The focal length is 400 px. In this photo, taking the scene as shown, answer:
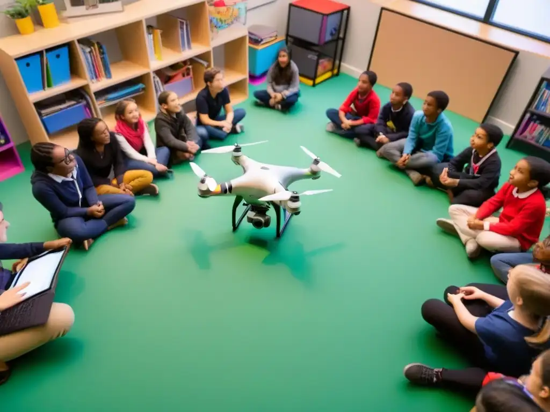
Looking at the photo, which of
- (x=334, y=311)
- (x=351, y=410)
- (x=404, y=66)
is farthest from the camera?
(x=404, y=66)

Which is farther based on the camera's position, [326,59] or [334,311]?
[326,59]

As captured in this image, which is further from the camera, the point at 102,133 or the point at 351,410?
the point at 102,133

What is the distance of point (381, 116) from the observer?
3.70 meters

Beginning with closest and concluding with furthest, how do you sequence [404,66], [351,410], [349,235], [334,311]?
[351,410]
[334,311]
[349,235]
[404,66]

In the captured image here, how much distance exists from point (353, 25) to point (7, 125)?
3689 mm

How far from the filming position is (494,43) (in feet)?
12.3

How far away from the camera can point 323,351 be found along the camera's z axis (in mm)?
2215

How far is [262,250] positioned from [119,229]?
1.01m

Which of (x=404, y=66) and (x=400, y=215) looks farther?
(x=404, y=66)

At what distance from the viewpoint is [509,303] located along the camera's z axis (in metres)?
1.93

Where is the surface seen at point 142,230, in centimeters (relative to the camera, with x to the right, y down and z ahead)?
(-92, 17, 282)

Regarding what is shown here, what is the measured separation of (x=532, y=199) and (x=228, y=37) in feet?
9.79

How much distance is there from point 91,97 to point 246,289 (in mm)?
2115

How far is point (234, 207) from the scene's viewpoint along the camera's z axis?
2758mm

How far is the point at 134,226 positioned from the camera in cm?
285

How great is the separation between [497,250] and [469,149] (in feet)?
2.74

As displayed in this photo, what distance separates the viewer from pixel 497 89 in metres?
3.86

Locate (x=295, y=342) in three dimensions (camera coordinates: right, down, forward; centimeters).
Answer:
(11, 76, 224)

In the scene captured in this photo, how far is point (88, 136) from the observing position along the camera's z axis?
2676 mm

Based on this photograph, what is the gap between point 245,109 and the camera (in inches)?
167

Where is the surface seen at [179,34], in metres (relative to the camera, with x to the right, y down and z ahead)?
(-0.86, -1.55, 3.65)

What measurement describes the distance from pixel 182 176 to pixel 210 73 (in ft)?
2.99
